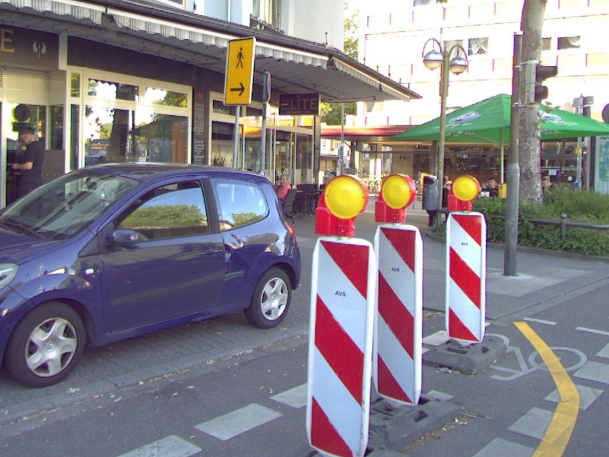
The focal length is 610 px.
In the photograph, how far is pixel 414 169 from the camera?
144 ft

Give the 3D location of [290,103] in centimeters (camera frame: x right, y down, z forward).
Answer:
(-44, -343, 1728)

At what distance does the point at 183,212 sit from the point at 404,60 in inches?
1194

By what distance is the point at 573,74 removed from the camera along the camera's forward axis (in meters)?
31.9

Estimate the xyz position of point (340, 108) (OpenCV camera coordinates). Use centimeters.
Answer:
(324, -1082, 5764)

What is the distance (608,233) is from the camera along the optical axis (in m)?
11.3

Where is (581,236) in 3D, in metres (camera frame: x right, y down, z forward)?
(4.65, 0.10, 11.47)

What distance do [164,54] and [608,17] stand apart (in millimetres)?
26406

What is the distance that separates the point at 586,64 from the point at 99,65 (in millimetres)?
27665

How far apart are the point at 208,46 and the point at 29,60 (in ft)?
11.5

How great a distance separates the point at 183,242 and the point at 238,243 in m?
0.63

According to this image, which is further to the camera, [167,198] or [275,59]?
[275,59]

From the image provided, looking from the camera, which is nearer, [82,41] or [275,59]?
[82,41]

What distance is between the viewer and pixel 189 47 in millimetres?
11606

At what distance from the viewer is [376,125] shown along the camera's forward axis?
33.0m

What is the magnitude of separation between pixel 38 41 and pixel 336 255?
6002 millimetres

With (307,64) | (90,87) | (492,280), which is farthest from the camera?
(307,64)

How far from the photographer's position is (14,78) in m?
9.92

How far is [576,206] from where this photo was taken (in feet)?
42.2

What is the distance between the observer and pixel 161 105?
12154mm

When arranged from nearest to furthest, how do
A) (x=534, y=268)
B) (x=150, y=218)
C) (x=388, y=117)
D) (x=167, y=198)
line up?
(x=150, y=218), (x=167, y=198), (x=534, y=268), (x=388, y=117)

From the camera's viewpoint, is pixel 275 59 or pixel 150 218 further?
pixel 275 59

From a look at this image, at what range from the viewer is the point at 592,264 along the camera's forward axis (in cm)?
1044
